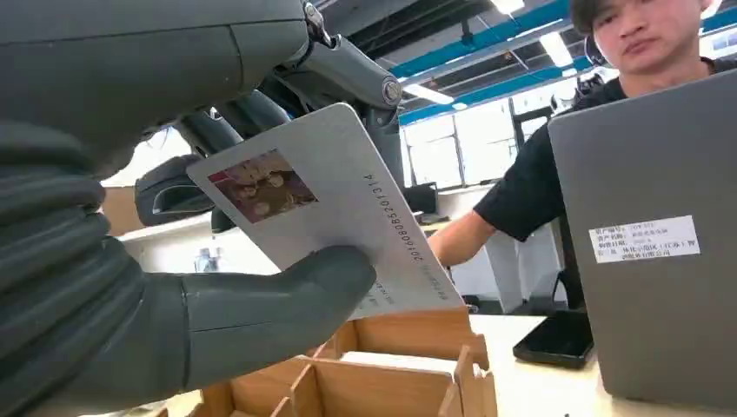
Distance of the spot at pixel [454, 321] relative to the spot at pixel [275, 393] (millimeters)? Roughly is fine. Tell me briefly. Answer: They're about 146 millimeters apart.
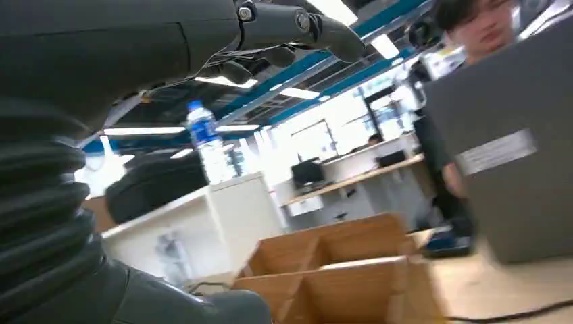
Distance of the spot at pixel [416, 270] relative to the spot at pixel [436, 309] (millimeters)? Roughly is fine. Tell me briefly. Answer: They're about 46 millimeters apart.
